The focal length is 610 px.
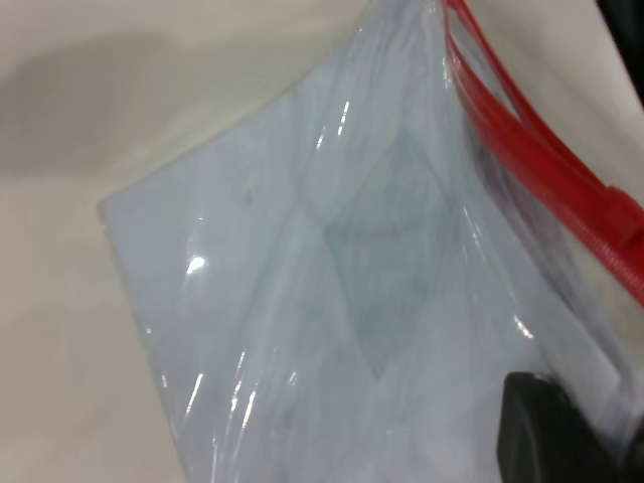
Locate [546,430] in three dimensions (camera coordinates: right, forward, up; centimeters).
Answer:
(3.7, 9.8, -2.9)

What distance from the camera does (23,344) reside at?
0.34m

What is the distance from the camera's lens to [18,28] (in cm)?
46.6

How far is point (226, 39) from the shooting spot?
40.5cm

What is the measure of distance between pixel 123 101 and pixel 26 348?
169mm

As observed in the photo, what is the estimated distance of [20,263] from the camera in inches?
14.47

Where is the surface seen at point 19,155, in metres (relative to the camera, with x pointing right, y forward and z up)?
(-0.196, 0.408, 0.060)

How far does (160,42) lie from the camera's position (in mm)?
421

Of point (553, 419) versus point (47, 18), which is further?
point (47, 18)

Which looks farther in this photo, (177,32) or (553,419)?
(177,32)

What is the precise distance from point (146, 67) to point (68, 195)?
102 millimetres

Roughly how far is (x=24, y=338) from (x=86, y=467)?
0.284ft

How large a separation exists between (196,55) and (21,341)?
0.21 meters

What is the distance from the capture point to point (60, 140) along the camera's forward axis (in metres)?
0.40

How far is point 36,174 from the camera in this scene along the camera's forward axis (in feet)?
1.30

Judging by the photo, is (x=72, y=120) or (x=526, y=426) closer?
(x=526, y=426)

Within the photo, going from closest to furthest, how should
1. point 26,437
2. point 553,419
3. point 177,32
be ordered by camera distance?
point 553,419 → point 26,437 → point 177,32

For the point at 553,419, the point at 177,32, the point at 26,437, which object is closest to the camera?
the point at 553,419

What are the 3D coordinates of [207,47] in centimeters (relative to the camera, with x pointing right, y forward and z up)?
(-7.2, 40.6, 13.1)

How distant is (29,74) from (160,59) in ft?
0.34

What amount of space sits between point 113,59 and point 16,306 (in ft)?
0.59

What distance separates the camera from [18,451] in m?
0.31

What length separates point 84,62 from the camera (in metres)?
0.43
